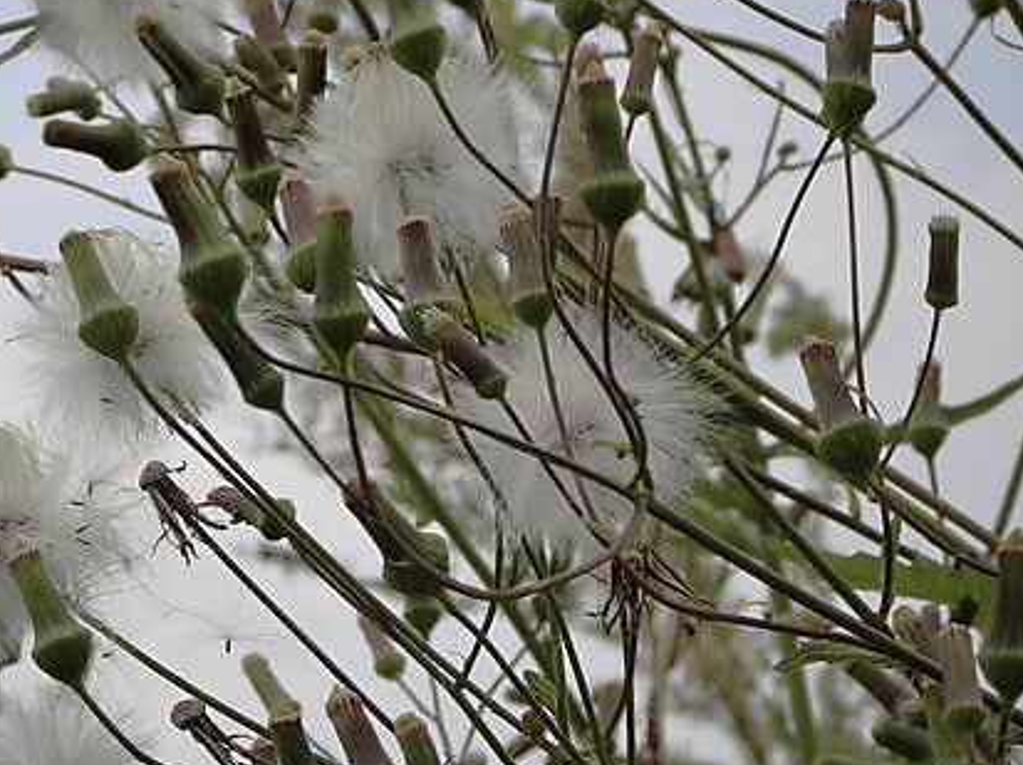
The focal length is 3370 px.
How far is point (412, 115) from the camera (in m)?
0.297
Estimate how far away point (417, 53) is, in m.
0.290
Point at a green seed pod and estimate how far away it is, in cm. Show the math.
Pixel: (605, 149)
Endpoints: (588, 53), (615, 231)
Size in the image = √((615 - 588)² + (231 - 53)²) = 180 px
True size ≈ 1.5 cm
Distance from the camera = focal length · true size / size in the image = 3370 · 1.5 / 180 = 28.1 cm
